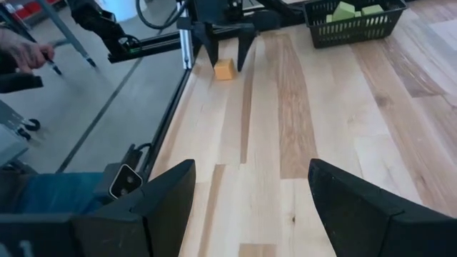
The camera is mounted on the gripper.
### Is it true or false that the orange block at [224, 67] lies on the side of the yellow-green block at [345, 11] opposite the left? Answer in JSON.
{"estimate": "false"}

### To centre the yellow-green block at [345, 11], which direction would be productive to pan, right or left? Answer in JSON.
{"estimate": "right"}

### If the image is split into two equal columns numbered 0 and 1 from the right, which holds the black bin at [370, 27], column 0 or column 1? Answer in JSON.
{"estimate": "column 0"}

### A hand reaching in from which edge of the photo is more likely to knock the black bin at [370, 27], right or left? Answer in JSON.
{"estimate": "right"}

